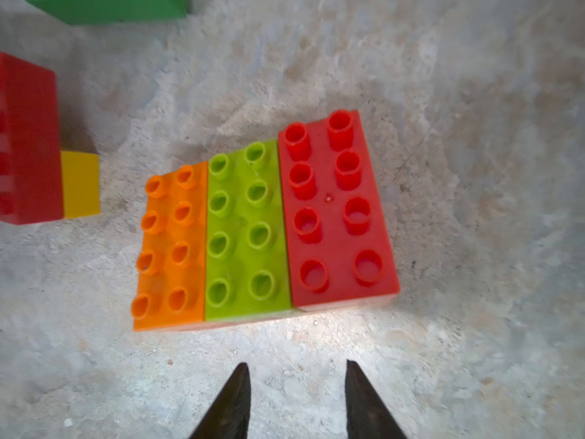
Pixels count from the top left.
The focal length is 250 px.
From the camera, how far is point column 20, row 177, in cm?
That's 10.9 centimetres.

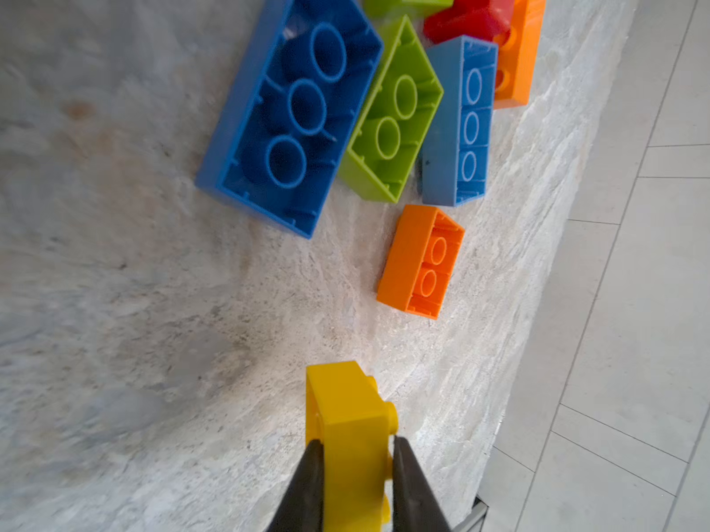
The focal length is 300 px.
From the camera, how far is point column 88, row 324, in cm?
That's 7.8 centimetres.

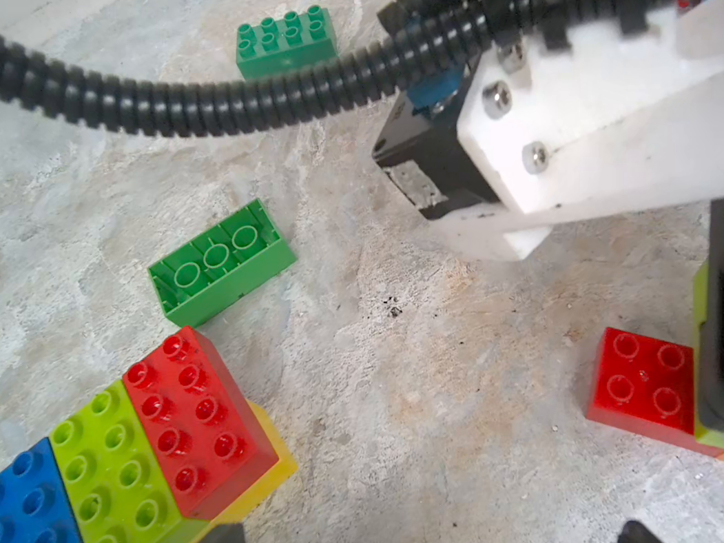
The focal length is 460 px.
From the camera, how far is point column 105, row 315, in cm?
That's 26.8 centimetres.

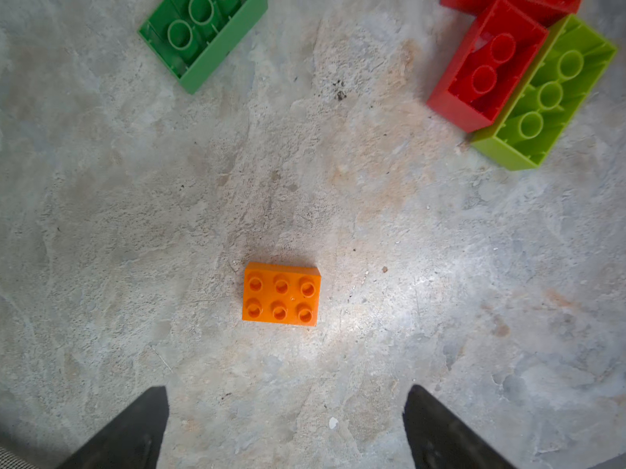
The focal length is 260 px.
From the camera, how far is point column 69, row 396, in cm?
That's 17.2 centimetres.

